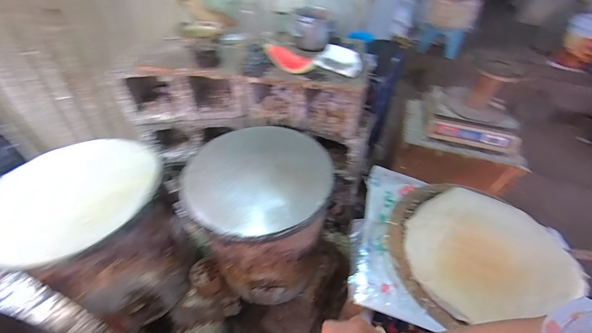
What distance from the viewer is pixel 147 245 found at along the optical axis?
62.9 centimetres

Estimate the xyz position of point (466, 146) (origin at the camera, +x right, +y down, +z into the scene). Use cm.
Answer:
(69.8, -8.0, 106.4)

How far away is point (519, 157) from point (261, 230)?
3.552 feet

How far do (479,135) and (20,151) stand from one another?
5.893 feet

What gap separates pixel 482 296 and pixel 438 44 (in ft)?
7.611

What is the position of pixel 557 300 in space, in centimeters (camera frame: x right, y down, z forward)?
(60.4, 31.0, 60.2)

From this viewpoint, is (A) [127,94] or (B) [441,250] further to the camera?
(A) [127,94]

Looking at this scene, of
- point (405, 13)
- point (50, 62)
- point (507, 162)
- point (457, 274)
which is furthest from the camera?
point (405, 13)

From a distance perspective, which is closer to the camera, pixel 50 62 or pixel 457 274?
pixel 457 274

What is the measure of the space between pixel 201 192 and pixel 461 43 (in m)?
2.552

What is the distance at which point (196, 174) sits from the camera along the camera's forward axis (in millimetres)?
684

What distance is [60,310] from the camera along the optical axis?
831 millimetres

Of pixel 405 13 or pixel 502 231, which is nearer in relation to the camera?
pixel 502 231

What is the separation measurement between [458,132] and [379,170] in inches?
16.48

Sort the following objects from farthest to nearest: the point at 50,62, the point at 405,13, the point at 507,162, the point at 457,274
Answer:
the point at 405,13 → the point at 507,162 → the point at 50,62 → the point at 457,274

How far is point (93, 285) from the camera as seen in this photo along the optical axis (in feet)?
2.056

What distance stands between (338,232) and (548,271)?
79.8cm

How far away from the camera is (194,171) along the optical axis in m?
0.692

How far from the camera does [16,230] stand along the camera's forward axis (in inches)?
22.39

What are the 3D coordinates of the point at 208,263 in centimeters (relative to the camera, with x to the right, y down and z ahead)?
(-31.0, 34.5, 92.1)

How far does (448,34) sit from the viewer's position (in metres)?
2.180

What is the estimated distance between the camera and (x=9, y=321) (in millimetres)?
615

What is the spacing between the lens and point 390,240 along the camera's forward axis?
706mm
